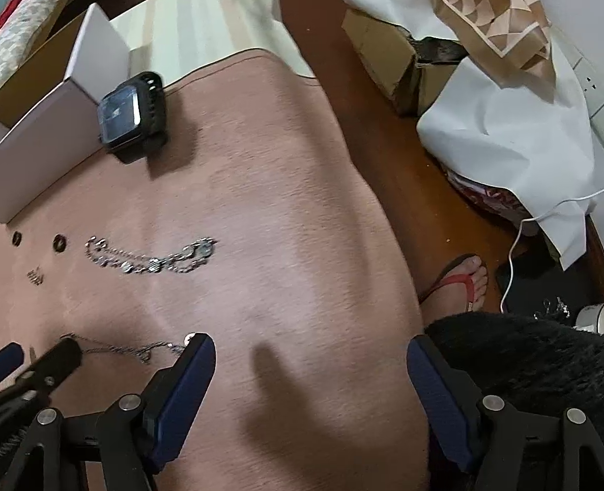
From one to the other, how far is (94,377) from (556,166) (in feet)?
2.065

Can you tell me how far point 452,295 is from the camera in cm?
50.3

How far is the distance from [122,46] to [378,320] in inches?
12.14

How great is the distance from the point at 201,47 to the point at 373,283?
8.70 inches

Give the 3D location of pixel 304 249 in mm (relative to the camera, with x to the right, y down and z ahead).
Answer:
(1, 2, 157)

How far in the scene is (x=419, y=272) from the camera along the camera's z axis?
56.1 cm

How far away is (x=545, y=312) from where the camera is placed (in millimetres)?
472

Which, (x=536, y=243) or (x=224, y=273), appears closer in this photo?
(x=224, y=273)

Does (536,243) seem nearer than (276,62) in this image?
No

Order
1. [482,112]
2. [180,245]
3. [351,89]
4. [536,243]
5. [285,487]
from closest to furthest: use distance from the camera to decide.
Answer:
[285,487]
[180,245]
[482,112]
[536,243]
[351,89]

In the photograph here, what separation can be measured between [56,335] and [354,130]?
655 mm

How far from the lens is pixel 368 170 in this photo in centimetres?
62.9

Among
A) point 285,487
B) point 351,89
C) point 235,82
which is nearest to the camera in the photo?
point 285,487

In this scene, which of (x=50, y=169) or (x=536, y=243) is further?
(x=536, y=243)

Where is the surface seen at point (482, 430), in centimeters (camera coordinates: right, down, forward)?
(4.6, 4.7, 6.0)

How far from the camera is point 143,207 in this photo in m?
0.178

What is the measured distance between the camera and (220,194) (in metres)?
0.171

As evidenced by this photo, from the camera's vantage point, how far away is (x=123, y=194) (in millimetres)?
183

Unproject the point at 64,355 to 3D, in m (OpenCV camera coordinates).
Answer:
(-0.137, 0.061, 0.133)

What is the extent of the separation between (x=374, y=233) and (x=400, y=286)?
0.034 meters

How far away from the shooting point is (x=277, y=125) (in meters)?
0.177

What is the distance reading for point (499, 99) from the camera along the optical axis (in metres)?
0.427

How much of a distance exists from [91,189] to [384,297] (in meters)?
0.211
